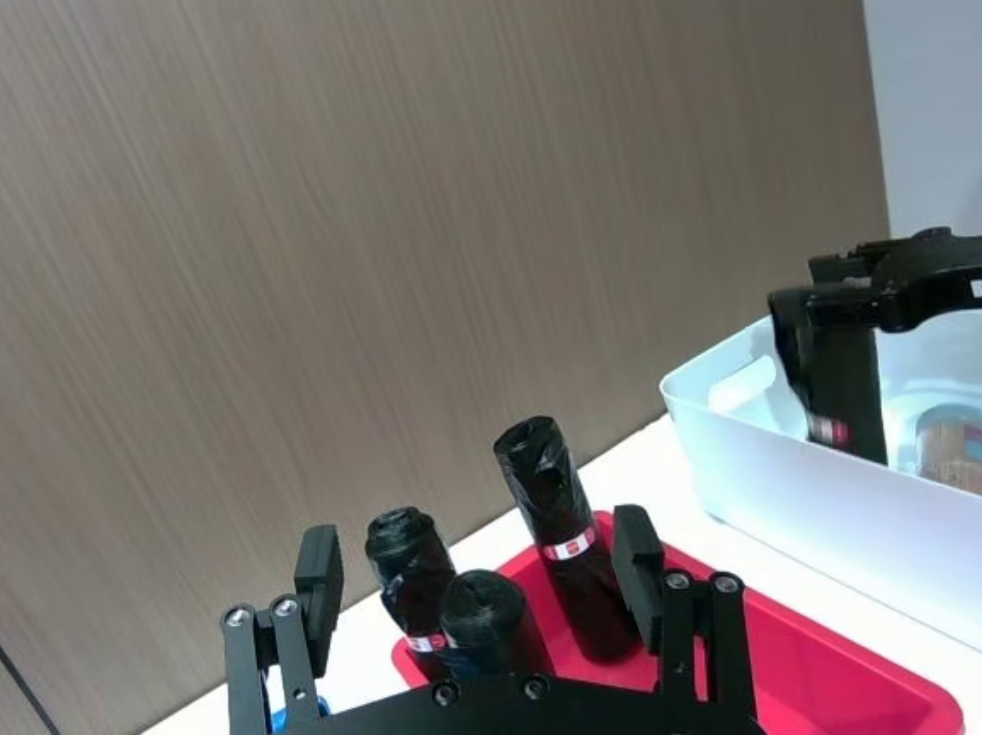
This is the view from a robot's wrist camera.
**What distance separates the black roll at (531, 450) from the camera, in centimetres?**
around 40.1 centimetres

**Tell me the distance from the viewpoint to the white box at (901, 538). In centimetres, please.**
around 37.9 centimetres

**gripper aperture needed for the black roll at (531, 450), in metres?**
around 0.038 metres

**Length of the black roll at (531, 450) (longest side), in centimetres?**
around 16.3 centimetres

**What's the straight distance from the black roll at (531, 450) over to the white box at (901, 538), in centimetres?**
around 21.5 centimetres

